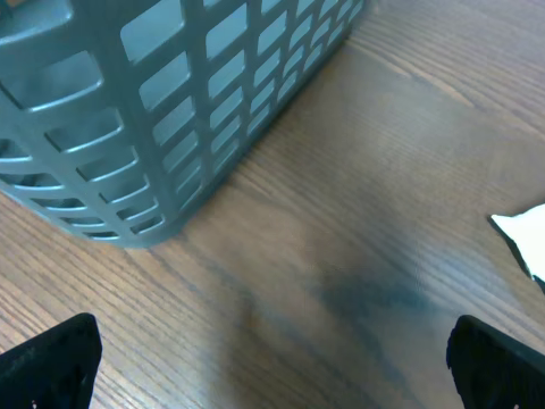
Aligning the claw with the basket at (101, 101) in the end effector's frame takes 5 cm left and 5 cm up.
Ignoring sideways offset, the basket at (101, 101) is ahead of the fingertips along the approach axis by 5 cm.
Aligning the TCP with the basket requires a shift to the left.
